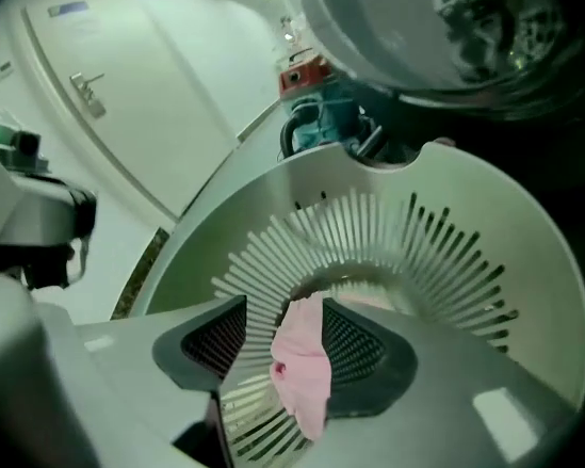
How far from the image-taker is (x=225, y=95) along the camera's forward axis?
1188 mm

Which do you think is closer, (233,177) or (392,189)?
(392,189)

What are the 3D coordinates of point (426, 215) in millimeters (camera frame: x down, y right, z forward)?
(-18, 157, 156)

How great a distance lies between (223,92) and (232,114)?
9.84 inches

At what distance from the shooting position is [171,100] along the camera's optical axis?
74.1 cm

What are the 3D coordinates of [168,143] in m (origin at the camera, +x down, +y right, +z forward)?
(-0.598, -0.836, 0.820)

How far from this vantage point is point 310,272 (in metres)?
0.336

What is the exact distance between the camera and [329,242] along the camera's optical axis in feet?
0.961

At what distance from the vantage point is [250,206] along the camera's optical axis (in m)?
0.205

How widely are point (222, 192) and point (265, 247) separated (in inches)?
35.76

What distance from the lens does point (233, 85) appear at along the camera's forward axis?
1.259 meters

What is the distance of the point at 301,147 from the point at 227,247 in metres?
0.601

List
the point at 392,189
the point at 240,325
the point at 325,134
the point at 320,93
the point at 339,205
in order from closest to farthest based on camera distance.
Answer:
the point at 240,325, the point at 392,189, the point at 339,205, the point at 320,93, the point at 325,134

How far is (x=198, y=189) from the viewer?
1.096 metres

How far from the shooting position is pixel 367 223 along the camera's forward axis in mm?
245

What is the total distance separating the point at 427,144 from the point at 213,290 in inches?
12.39

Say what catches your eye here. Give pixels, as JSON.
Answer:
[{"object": "pink cloth", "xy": [305, 361]}]

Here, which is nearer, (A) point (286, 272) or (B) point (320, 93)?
(A) point (286, 272)
